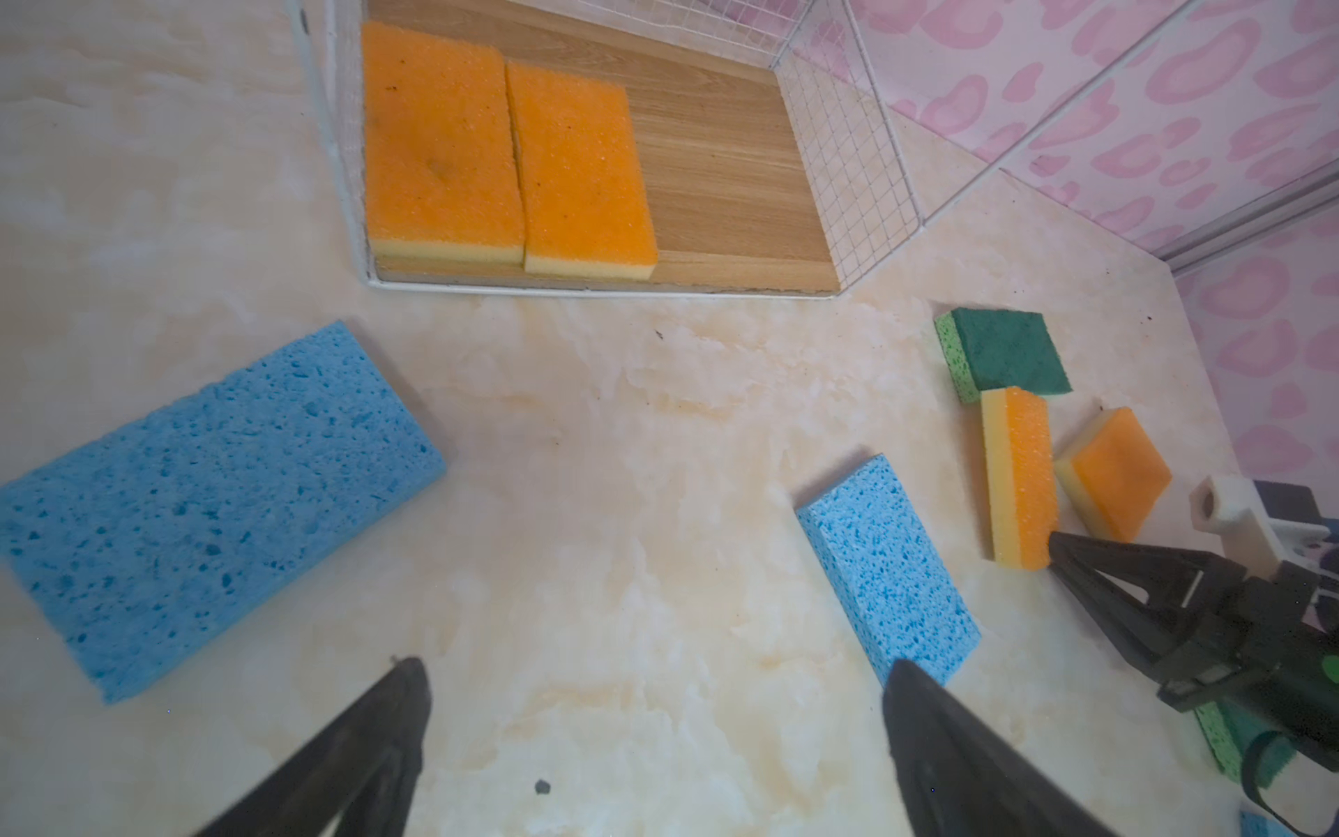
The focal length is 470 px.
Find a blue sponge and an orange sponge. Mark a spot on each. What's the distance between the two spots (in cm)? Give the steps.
Blue sponge: pixel (160, 530), depth ≈ 16.3 cm
Orange sponge: pixel (1113, 472), depth ≈ 38.6 cm
Difference across the image ≈ 55.2 cm
Depth difference = 38.6 − 16.3 = 22.3 cm
Total distance = √(difference across the image² + depth difference²) = √(55.2² + 22.3²) = 59.5 cm
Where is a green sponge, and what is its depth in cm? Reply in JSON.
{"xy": [997, 344], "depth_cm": 37.5}
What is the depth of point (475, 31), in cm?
28.3
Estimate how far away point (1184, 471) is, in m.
0.468
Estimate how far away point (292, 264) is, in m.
0.219
